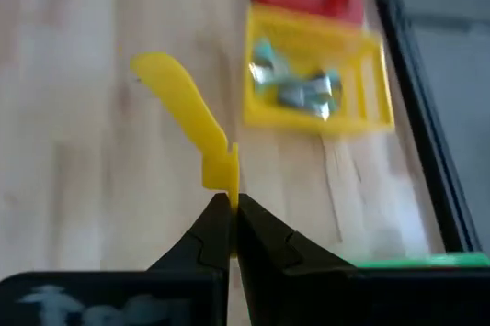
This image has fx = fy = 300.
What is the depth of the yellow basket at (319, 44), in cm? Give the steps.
Physical size ≈ 11.8 cm
Edges: (313, 131), (327, 19)
Size in the image = √((327 - 313)² + (131 - 19)²) = 113 px
Distance = focal length × physical size / size in the image = 300 × 11.8 / 113 = 31.3 cm
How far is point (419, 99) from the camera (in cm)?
36.2
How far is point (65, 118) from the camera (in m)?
0.276
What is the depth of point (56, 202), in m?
0.255
